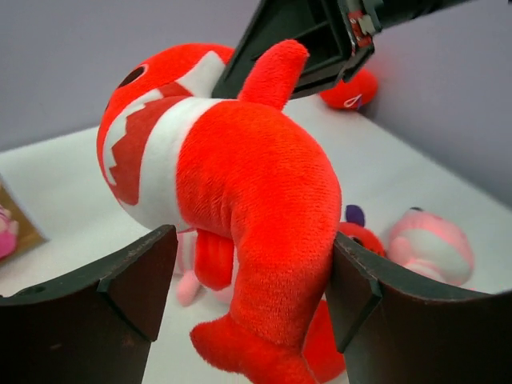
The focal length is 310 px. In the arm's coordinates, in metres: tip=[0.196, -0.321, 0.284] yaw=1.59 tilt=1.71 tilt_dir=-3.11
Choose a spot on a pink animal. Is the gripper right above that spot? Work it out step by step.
Pink animal: at (429, 246)
Where the gripper would land: (246, 230)
Offset right in the image ≈ 0.229 m
Offset up in the image ≈ 0.139 m, after correcting for the viewing angle (in raw pixels, the point is below the landing spot)
Image right, in the arm's axes = (cos(yaw), sin(yaw)) = (cos(1.59), sin(1.59)) = (-0.019, 1.000)
Image up, in the arm's axes = (-sin(yaw), cos(yaw)) = (-1.000, -0.019)
Move = offset right · image right + offset up · image up = 0.229 · (-0.019, 1.000) + 0.139 · (-1.000, -0.019) = (-0.143, 0.226) m
Target = tip + move = (0.196, -0.321) + (-0.143, 0.226) = (0.053, -0.095) m
Distance to move = √((-0.143)² + 0.226²) = 0.267 m
Lined up (within 0.02 m)? 0.267 ≥ 0.02, so no
